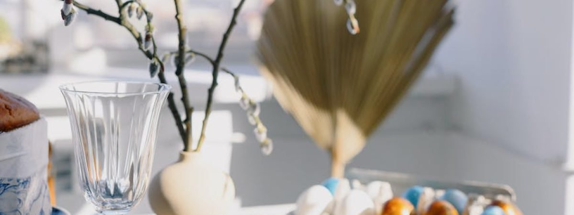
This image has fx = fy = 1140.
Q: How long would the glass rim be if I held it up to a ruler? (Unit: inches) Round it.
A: 4
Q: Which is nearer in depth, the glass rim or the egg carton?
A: glass rim
